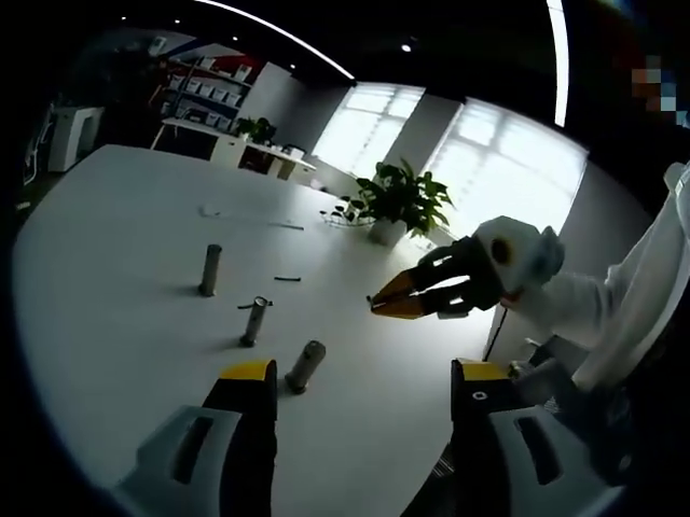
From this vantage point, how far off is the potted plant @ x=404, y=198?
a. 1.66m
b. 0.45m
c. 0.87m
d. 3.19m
c
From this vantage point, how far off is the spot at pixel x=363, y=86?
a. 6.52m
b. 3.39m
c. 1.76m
b
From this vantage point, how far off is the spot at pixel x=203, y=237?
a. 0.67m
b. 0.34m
b
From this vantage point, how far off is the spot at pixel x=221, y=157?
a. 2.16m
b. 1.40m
a
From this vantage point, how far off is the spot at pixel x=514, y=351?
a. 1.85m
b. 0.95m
a
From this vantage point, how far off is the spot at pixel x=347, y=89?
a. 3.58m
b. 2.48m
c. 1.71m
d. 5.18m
a
